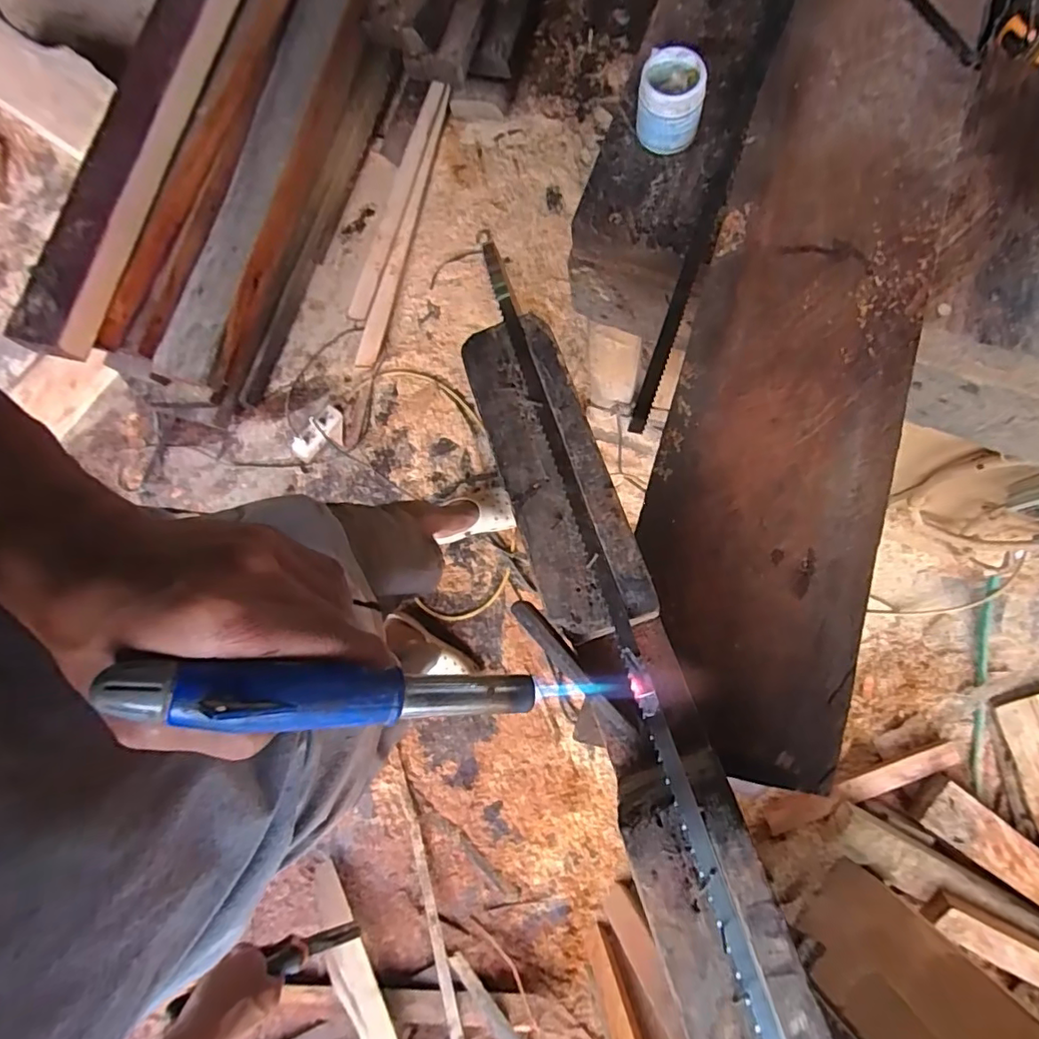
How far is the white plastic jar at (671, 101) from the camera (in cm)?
60.2
